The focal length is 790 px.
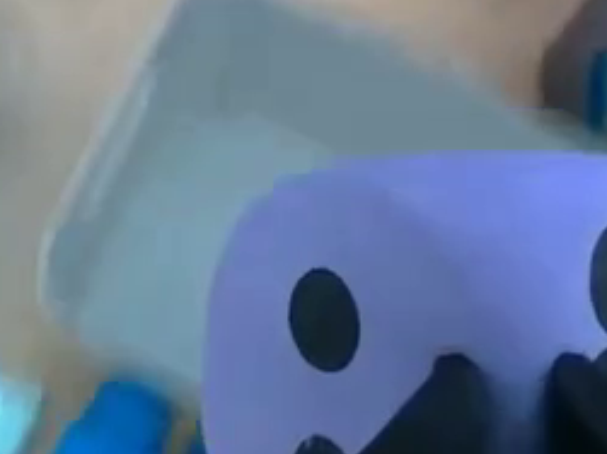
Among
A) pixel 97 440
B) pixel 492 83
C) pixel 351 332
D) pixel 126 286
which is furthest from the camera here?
pixel 492 83

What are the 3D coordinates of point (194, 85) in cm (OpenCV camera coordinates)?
(-4.2, -5.7, 33.2)

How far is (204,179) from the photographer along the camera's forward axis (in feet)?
1.11

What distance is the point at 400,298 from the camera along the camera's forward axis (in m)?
0.11

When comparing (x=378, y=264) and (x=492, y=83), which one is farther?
(x=492, y=83)

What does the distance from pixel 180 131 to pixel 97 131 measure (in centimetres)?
3.2

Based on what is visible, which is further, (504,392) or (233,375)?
(233,375)

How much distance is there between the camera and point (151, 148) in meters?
0.32

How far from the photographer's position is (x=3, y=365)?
0.29 meters

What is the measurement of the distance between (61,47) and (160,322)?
0.12 metres

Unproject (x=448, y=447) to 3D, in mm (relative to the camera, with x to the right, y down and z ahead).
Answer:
(14, 21, 74)

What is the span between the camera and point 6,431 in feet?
0.92

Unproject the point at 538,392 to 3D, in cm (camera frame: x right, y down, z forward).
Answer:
(2.9, 2.1, 9.4)

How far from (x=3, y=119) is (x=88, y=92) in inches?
1.32

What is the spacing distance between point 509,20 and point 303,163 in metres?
0.15

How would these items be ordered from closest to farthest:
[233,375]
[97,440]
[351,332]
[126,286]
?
[351,332]
[233,375]
[97,440]
[126,286]

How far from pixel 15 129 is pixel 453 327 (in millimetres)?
263

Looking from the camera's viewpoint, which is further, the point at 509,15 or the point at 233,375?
the point at 509,15

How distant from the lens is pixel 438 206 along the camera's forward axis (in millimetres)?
105

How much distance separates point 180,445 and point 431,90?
16.9 centimetres

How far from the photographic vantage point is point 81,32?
1.131ft

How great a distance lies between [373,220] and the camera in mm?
112

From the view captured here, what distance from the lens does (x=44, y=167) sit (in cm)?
32.2
